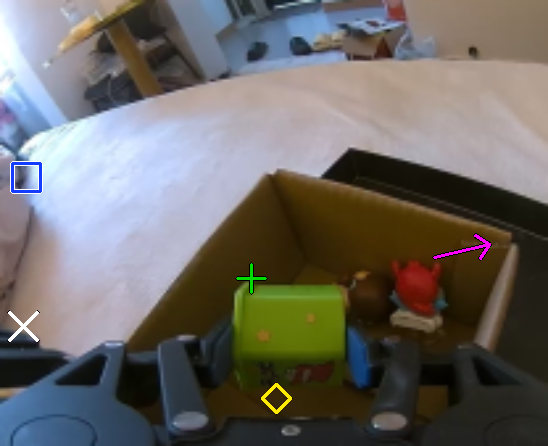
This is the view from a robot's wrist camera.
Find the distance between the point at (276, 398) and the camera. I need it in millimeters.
185
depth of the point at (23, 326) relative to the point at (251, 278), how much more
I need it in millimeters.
135
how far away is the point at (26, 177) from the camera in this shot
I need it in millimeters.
787
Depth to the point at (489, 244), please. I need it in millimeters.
127
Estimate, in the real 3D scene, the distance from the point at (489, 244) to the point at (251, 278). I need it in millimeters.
134
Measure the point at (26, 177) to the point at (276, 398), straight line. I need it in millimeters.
971
